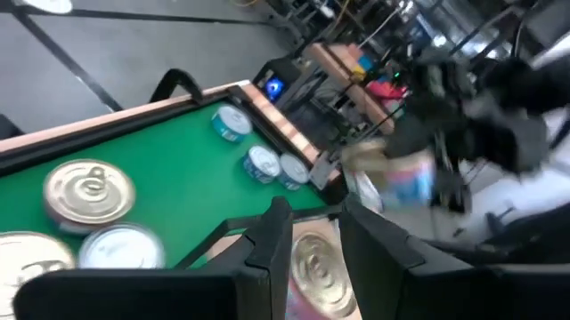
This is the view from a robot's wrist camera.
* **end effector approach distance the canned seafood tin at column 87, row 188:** 20.3 centimetres
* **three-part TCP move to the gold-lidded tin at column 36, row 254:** left by 24.0 centimetres, down by 11.3 centimetres, forward by 11.9 centimetres
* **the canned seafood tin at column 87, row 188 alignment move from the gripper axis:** left by 24.3 centimetres, down by 8.5 centimetres
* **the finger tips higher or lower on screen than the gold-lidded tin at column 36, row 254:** higher
